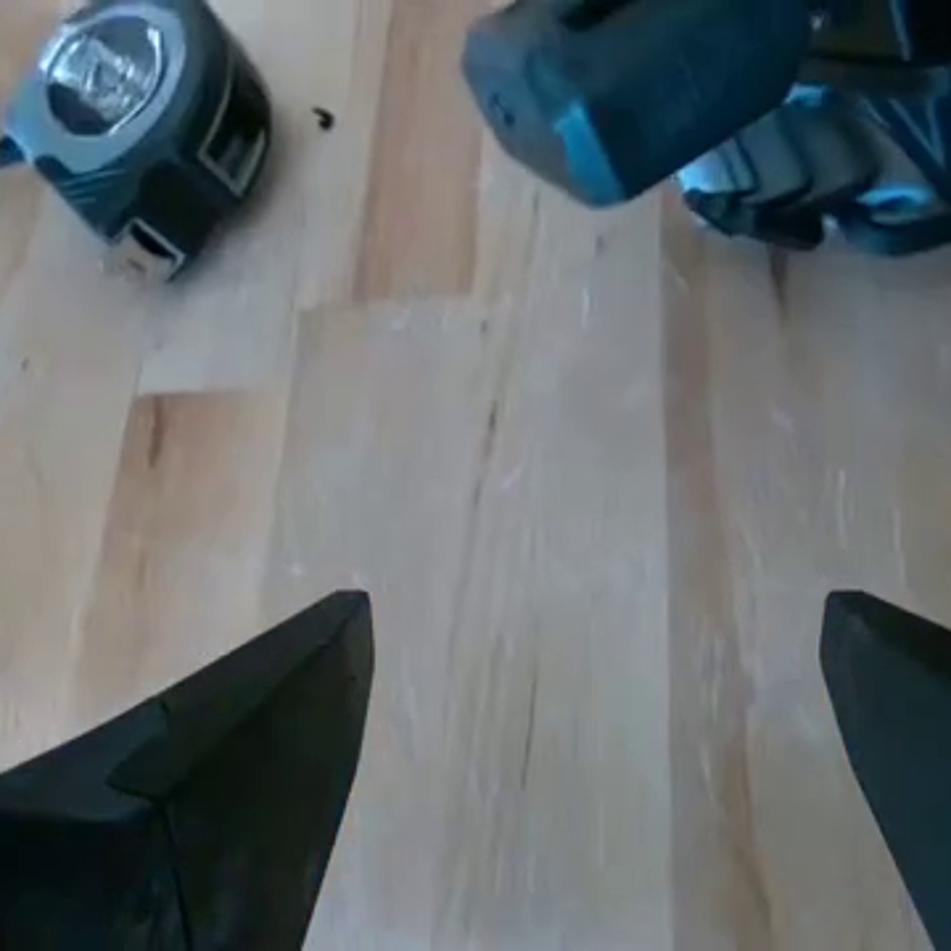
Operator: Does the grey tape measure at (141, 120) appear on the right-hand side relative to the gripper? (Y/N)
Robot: N
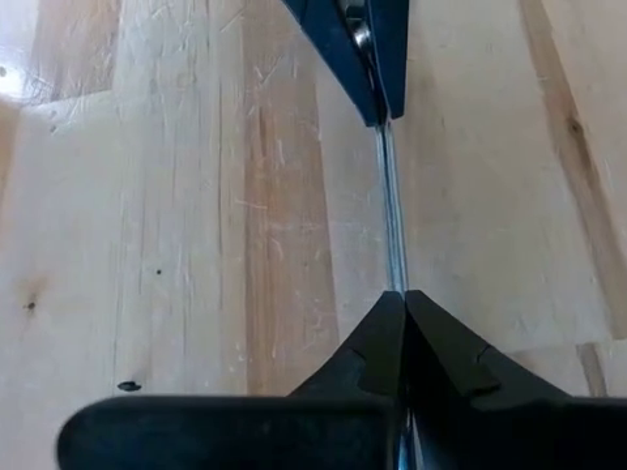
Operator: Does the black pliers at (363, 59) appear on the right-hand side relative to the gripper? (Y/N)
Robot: N
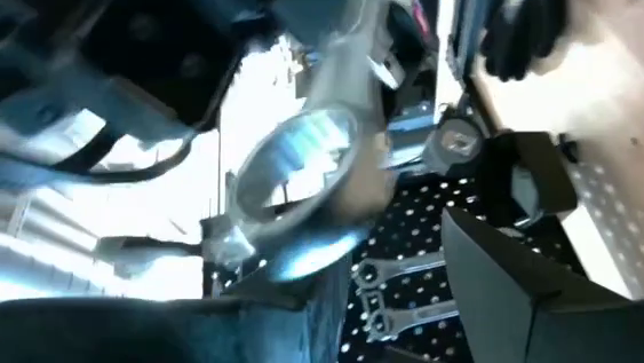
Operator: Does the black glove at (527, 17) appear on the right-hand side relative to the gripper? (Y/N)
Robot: Y
